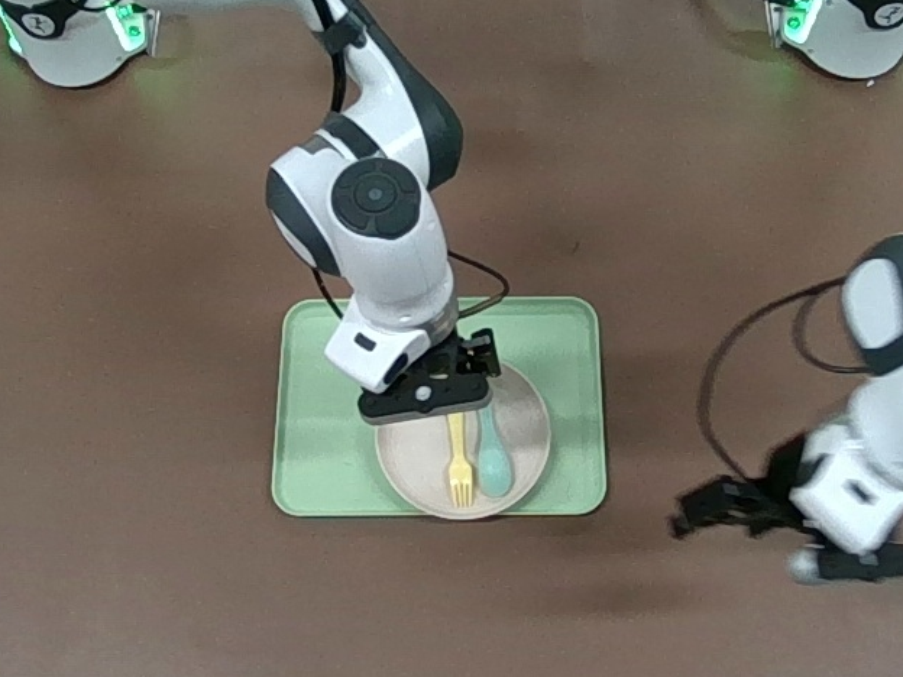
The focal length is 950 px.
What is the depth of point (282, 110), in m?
1.288
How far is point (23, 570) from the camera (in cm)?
107.1
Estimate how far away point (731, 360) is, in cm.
115.2
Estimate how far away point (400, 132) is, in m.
0.794
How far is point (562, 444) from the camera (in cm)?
110.8
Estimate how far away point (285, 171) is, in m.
0.781
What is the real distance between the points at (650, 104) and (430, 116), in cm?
57.3
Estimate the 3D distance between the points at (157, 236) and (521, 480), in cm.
56.9
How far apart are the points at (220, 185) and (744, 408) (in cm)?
71.8
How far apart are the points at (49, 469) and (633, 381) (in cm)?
69.5
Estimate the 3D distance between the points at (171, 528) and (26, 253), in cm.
42.0
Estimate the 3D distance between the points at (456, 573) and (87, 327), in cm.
55.0
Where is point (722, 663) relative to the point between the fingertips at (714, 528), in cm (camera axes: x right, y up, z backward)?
4.4, -16.6, -13.1
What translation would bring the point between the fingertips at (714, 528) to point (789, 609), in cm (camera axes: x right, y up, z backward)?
12.2, -11.3, -15.0
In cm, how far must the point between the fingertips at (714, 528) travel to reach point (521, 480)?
25.1
